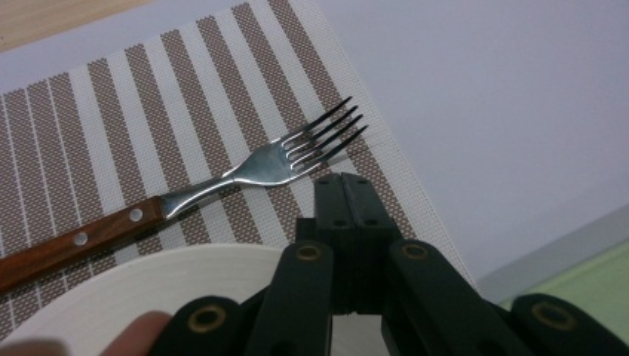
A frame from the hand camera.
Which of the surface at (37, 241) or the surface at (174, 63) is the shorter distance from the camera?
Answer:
the surface at (37, 241)
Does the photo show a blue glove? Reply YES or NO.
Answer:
NO
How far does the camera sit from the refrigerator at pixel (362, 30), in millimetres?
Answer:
can't see any refrigerator
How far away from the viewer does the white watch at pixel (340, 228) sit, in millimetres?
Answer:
not found
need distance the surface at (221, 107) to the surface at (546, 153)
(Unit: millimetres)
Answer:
186 mm
